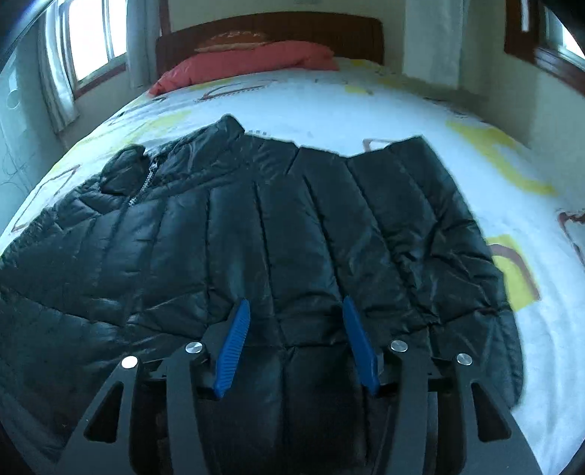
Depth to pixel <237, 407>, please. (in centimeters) 8.2 centimeters
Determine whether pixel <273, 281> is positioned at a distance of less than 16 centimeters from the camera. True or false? true
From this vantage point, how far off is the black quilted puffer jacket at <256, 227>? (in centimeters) 14.9 centimeters
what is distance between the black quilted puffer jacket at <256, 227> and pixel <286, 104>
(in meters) 0.359 meters
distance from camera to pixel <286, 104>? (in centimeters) 40.2 centimeters
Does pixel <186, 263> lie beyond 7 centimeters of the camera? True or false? true
